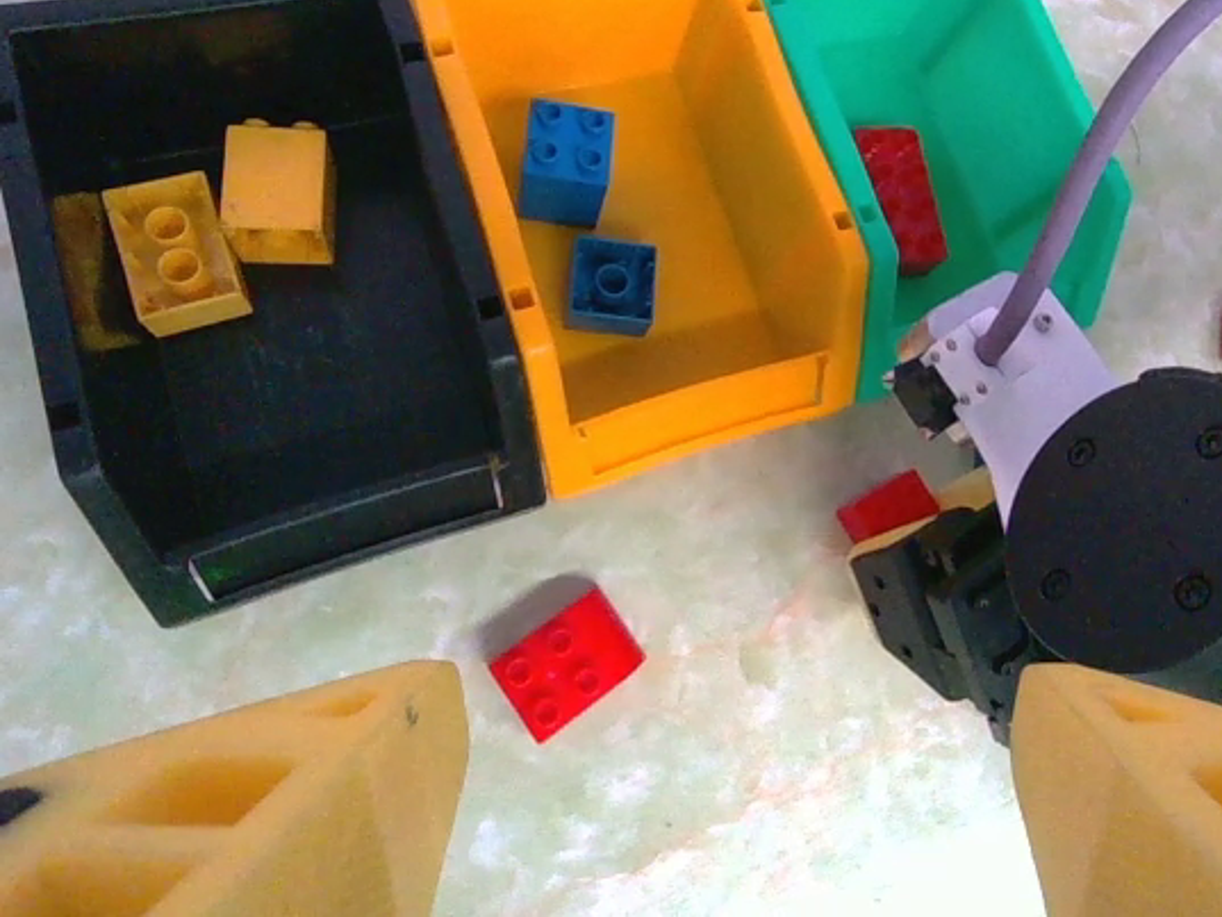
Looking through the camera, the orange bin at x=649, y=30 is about 35.8 centimetres away.
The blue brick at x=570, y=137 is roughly 3.2 centimetres across.
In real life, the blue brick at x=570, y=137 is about 4.6 centimetres long.
